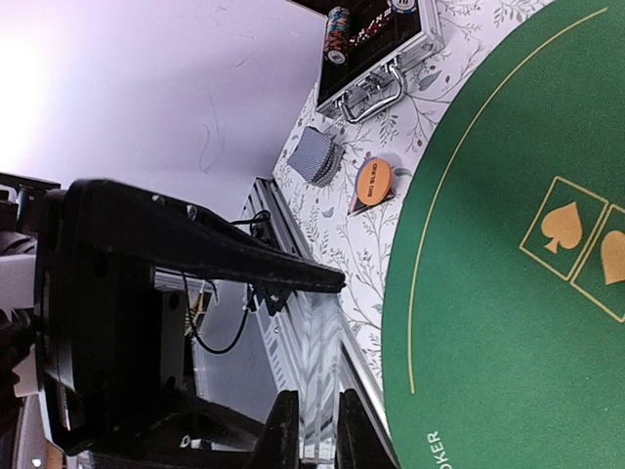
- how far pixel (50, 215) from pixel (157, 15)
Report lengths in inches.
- 21.4 inches.
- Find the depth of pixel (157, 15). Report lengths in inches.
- 17.5 inches.
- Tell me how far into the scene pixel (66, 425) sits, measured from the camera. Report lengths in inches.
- 3.4 inches.
